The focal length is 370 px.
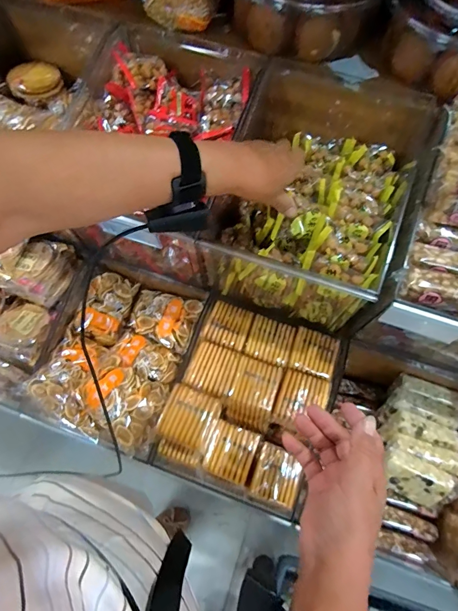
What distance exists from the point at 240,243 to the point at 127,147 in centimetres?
26.7

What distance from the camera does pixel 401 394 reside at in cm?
61.5

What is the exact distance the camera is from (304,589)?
296 mm

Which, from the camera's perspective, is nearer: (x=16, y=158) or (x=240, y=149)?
(x=16, y=158)

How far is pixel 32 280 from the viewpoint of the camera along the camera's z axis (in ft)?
2.089

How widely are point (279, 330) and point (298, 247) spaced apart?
5.67 inches

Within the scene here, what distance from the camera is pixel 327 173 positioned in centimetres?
56.8

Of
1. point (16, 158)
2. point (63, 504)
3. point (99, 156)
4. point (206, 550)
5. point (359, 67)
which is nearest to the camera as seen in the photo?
point (16, 158)

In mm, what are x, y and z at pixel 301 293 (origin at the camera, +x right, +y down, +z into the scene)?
(107, -17, 539)

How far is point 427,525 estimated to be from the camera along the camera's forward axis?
1.953 ft

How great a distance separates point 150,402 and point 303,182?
1.351 feet

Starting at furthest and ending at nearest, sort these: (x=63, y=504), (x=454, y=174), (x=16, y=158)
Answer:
(x=454, y=174)
(x=63, y=504)
(x=16, y=158)

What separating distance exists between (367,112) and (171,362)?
1.687 feet

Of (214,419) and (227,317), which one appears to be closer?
(214,419)

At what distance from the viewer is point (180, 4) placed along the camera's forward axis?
557 millimetres

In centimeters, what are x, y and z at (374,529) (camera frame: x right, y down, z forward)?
(12.1, 18.6, 30.4)

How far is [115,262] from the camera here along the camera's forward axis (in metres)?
0.684

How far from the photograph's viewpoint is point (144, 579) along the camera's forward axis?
0.336 m

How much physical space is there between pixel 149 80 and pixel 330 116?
0.949 feet

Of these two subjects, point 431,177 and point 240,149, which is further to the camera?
point 431,177

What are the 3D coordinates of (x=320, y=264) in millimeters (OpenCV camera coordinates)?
(120, -53, 481)

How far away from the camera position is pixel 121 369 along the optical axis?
0.607 metres

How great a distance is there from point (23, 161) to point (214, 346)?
393mm
